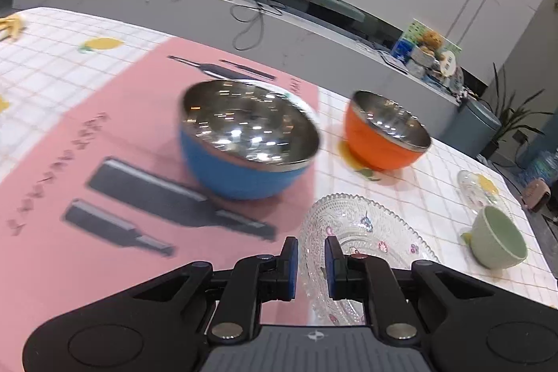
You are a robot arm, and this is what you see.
Q: Which is nearer to the camera, would you say: the orange steel-lined bowl or the pink printed mat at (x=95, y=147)?
A) the pink printed mat
B) the orange steel-lined bowl
A: A)
Q: What's the minimum gripper opening that fits around the orange steel-lined bowl?
A) 20 centimeters
B) 12 centimeters
C) 34 centimeters
A: B)
Q: If I drew a straight line from the orange steel-lined bowl at (x=383, y=137) to the checked tablecloth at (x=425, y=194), how long would it be?
A) 15 centimeters
B) 10 centimeters
A: A)
